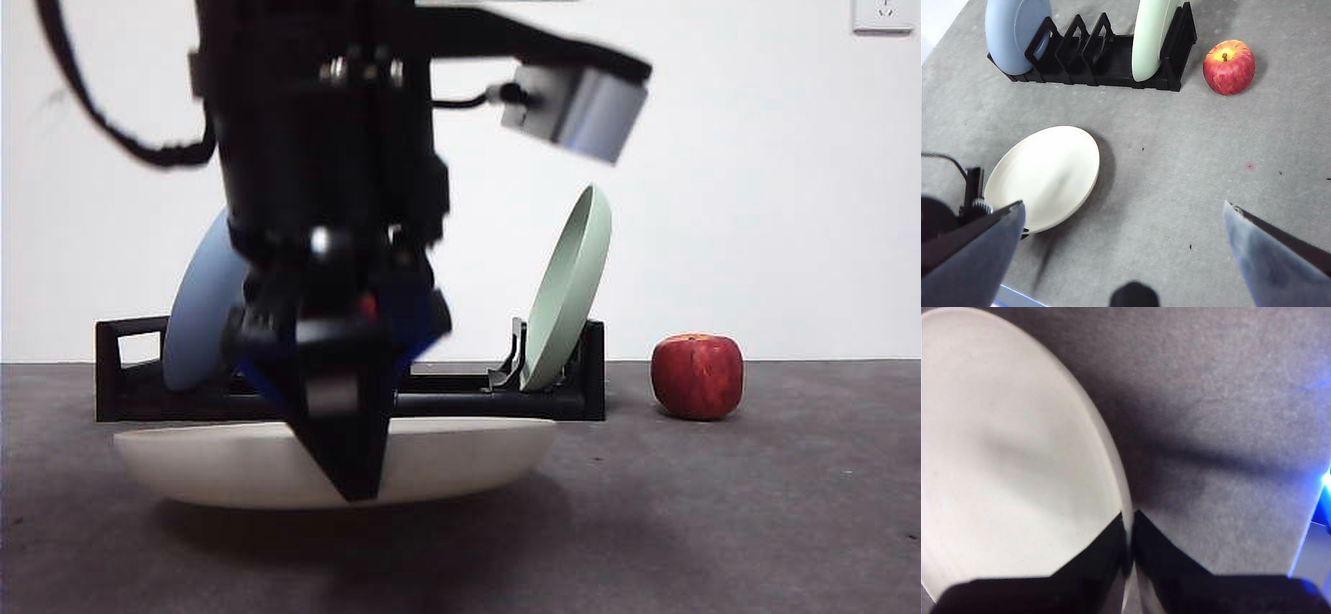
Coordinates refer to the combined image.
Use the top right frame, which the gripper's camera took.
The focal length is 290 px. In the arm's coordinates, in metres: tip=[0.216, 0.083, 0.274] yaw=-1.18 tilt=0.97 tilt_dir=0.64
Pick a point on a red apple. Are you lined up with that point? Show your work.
Red apple: at (1229, 67)
Going straight down, the gripper lands at: (1200, 284)
Error right in the picture ≈ 0.078 m
Error up in the picture ≈ 0.263 m
Picture right, in the arm's axes = (cos(yaw), sin(yaw)) = (cos(-1.18), sin(-1.18)) = (0.381, -0.925)
Picture up, in the arm's axes = (-sin(yaw), cos(yaw)) = (0.925, 0.381)
Move = error right × picture right + error up × picture up = 0.078 × (0.381, -0.925) + 0.263 × (0.925, 0.381) = (0.273, 0.028) m
Goal = tip + move = (0.216, 0.083) + (0.273, 0.028) = (0.489, 0.111) m
Distance to move = √(0.273² + 0.028²) = 0.274 m
Lined up (within 0.02 m)? 0.274 ≥ 0.02, so no
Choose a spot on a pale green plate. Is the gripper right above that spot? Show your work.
Pale green plate: at (1147, 39)
Going straight down, the gripper lands at: (1200, 284)
Error right in the picture ≈ -0.018 m
Error up in the picture ≈ 0.274 m
Picture right, in the arm's axes = (cos(yaw), sin(yaw)) = (cos(-1.18), sin(-1.18)) = (0.381, -0.925)
Picture up, in the arm's axes = (-sin(yaw), cos(yaw)) = (0.925, 0.381)
Move = error right × picture right + error up × picture up = -0.018 × (0.381, -0.925) + 0.274 × (0.925, 0.381) = (0.247, 0.121) m
Goal = tip + move = (0.216, 0.083) + (0.247, 0.121) = (0.463, 0.204) m
Distance to move = √(0.247² + 0.121²) = 0.275 m
Lined up (within 0.02 m)? 0.275 ≥ 0.02, so no
